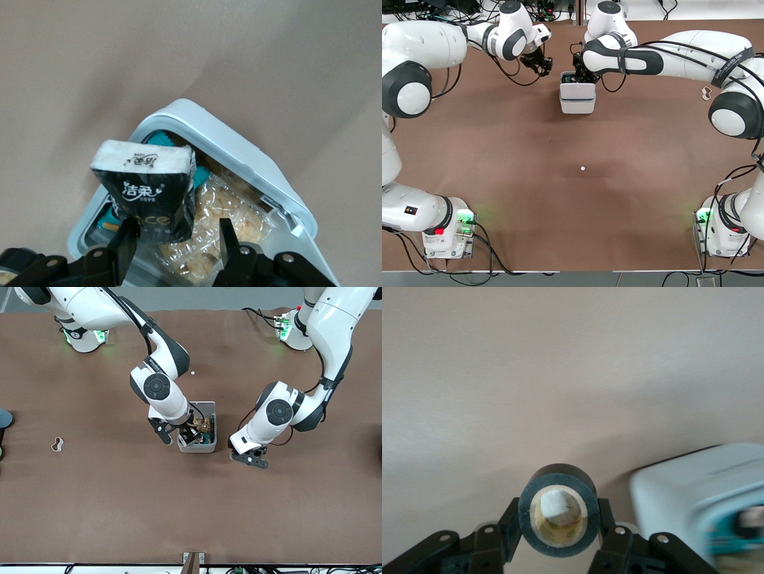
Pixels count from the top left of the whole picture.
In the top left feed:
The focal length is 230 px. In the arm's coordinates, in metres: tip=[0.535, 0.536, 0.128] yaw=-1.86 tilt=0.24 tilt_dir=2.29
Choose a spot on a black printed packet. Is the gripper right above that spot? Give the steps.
Black printed packet: pixel (146, 180)
Where the gripper would land: (177, 228)
Error right in the image ≈ -0.008 m
Error up in the image ≈ 0.054 m
Image right, in the arm's axes = (cos(yaw), sin(yaw)) = (cos(-1.86), sin(-1.86)) = (-0.285, -0.958)
Image up, in the arm's axes = (-sin(yaw), cos(yaw)) = (0.958, -0.285)
Move = error right * image right + error up * image up = -0.008 * (-0.285, -0.958) + 0.054 * (0.958, -0.285) = (0.054, -0.008) m
Target = tip + move = (0.535, 0.536) + (0.054, -0.008) = (0.589, 0.528) m
Distance to move = sqrt(0.054^2 + (-0.008)^2) = 0.055 m
Lined up (within 0.02 m)? 0.055 >= 0.02, so no
